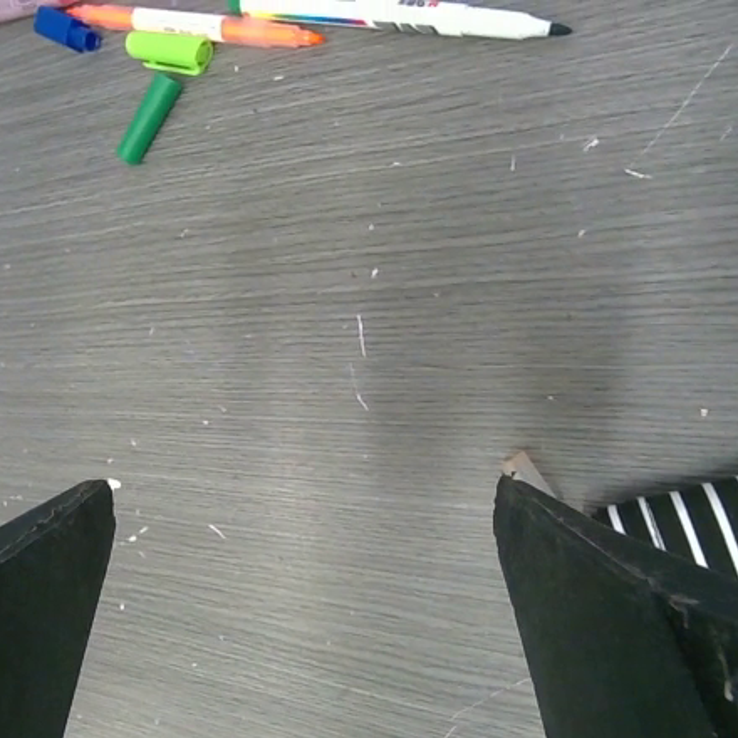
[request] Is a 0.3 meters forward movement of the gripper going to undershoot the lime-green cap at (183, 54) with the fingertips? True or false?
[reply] False
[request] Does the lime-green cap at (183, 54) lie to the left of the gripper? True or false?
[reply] True
